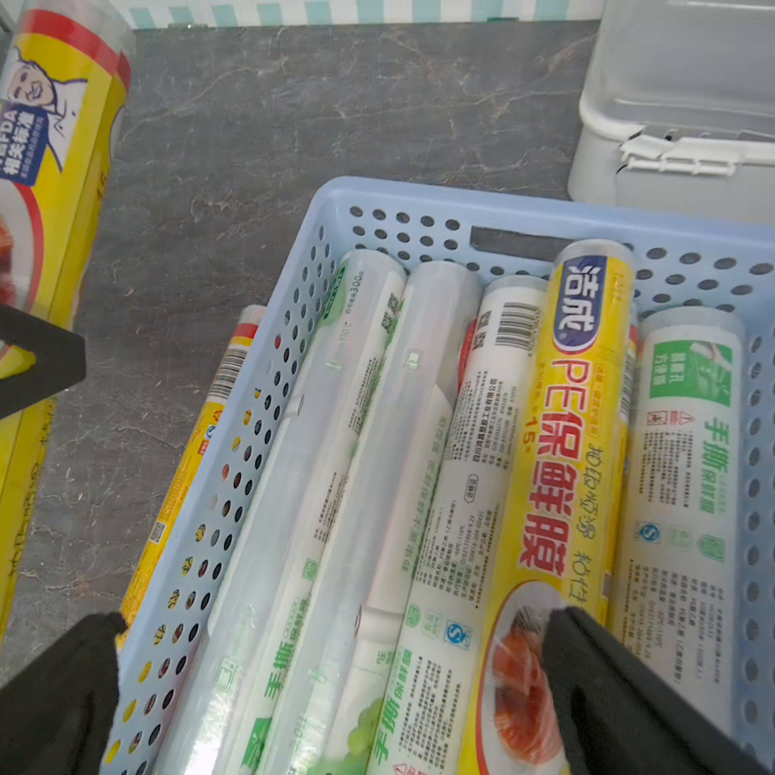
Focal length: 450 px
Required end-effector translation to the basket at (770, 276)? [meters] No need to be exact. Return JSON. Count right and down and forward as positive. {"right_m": 0.21, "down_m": -0.04, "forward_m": 0.16}
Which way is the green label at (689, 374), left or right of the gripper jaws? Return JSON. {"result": "right"}
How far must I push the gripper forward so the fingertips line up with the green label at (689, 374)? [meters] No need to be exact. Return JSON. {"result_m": 0.15}
